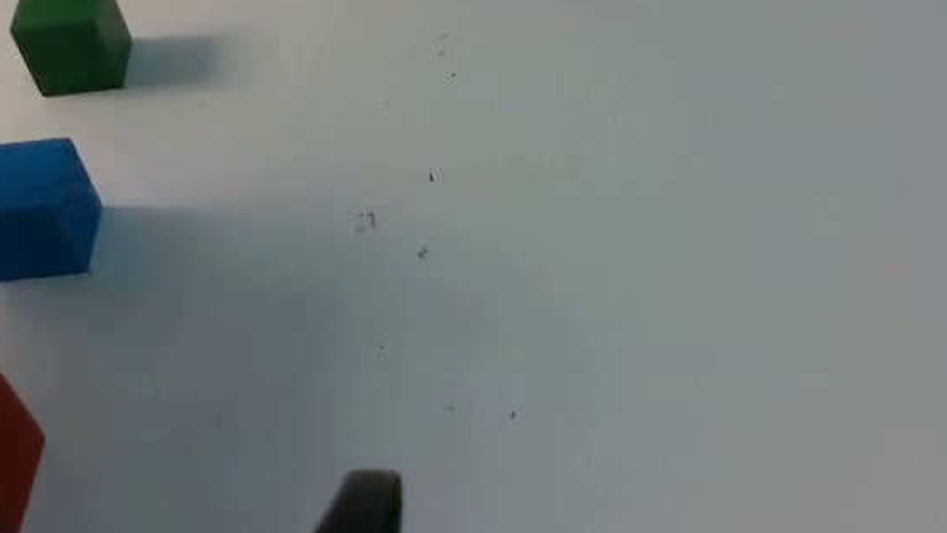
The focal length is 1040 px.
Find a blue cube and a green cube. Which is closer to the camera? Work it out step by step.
Blue cube: pixel (26, 206), depth ≈ 50.3 cm
Green cube: pixel (69, 29), depth ≈ 60.6 cm
Comparison: 50.3 < 60.6
Closer: blue cube
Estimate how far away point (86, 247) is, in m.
0.541
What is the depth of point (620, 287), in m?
0.504
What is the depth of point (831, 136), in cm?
55.9
